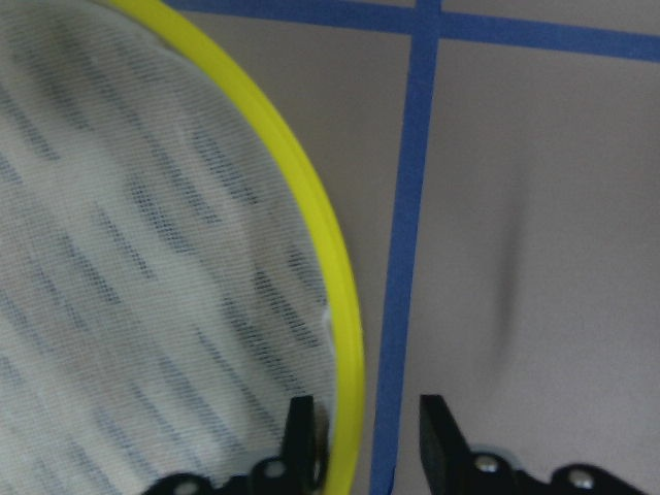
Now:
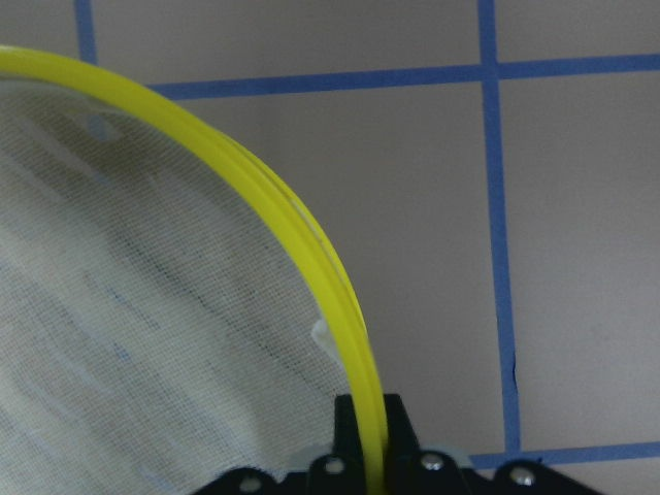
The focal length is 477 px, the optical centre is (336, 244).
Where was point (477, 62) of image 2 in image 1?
[413, 5]
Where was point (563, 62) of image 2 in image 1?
[544, 27]
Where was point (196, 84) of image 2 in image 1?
out of view
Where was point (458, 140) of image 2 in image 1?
[359, 122]
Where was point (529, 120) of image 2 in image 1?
[476, 108]
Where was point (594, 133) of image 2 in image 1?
[575, 147]
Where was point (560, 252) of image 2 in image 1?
[493, 324]
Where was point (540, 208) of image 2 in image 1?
[473, 251]
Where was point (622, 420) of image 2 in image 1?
out of view
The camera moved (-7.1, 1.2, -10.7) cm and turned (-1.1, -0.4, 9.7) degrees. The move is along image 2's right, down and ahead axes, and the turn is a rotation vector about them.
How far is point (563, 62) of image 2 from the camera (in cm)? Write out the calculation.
Same point in image 1: (544, 27)
Lens distortion: small
Without the rotation = (544, 27) rotated by (1.1, 0.4, -9.7) degrees = (509, -18)
Parallax in y = -18 - 62 = -80 px
Pixels from centre = -18 - 244 = -262 px
Depth = (focal length * move down - pixels from centre * move ahead) / parallax = (477 * 1.2 - (-262) * (-10.7)) / (-80) = (572.4 - 2803.4) / (-80) = -2231 / (-80) = 27.9 cm
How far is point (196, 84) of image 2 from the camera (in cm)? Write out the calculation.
Same point in image 1: out of view, so can't triangulate
Estimated depth ~ 28.1 cm
